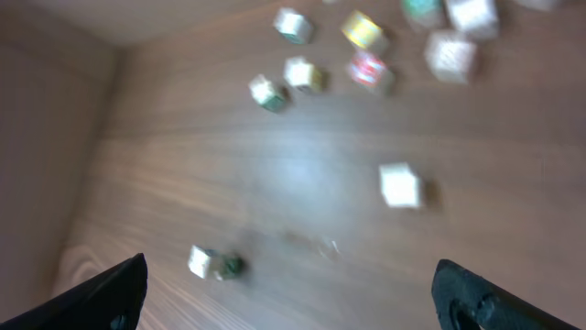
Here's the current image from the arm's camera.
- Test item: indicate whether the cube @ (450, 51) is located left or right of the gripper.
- Right
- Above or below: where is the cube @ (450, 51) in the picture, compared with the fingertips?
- Above
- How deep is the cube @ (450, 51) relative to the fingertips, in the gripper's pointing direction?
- 24.5 centimeters
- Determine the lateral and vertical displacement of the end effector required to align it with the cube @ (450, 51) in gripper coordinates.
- Right by 16.0 centimeters, up by 5.1 centimeters
